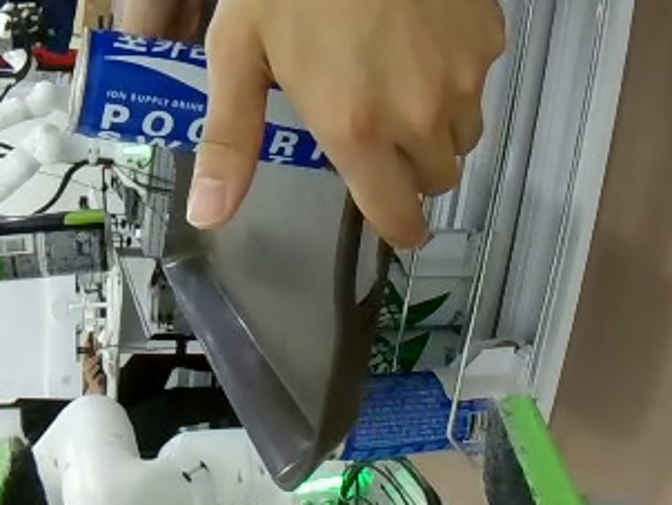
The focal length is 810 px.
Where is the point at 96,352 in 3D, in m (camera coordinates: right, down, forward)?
(-0.838, 0.357, 2.762)

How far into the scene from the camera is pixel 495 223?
0.55 metres

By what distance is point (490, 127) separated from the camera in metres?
0.57

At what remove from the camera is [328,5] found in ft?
0.87

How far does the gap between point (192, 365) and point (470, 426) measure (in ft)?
8.72

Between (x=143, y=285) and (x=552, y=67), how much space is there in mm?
3004

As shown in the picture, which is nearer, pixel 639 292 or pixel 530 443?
pixel 530 443

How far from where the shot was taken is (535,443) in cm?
12.7

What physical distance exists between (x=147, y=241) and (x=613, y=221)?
2.55m

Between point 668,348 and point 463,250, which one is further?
point 463,250

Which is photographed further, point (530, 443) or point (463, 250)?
point (463, 250)

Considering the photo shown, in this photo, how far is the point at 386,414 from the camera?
46.9cm

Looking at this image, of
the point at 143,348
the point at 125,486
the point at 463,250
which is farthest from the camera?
the point at 143,348

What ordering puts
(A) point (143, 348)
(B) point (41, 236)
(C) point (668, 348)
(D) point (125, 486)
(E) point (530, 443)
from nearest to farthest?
1. (E) point (530, 443)
2. (C) point (668, 348)
3. (B) point (41, 236)
4. (D) point (125, 486)
5. (A) point (143, 348)

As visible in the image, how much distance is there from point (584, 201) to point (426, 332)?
0.15m

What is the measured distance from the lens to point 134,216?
2.87m

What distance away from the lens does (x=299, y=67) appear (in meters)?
0.28

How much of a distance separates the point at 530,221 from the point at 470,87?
0.26 m

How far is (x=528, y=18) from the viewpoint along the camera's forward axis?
52.4cm

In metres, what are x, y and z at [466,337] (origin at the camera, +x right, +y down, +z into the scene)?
(0.094, 0.061, 0.581)

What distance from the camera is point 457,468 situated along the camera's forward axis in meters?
0.61

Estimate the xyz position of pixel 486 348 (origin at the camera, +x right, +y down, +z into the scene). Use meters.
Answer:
(0.097, 0.062, 0.515)

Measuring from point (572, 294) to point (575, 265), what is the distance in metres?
0.02
